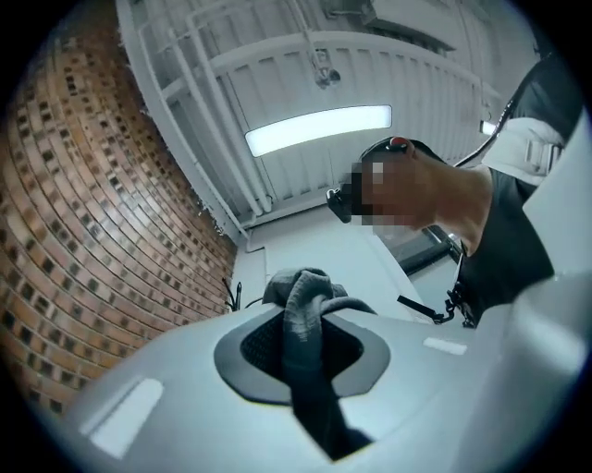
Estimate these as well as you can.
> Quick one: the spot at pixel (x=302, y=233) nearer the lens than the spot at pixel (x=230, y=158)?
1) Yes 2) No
2
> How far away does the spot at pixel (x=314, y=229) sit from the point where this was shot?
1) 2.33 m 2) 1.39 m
2
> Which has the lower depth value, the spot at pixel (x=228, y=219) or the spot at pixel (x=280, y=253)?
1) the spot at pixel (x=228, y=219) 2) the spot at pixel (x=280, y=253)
2
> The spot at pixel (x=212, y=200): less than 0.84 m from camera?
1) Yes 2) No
2
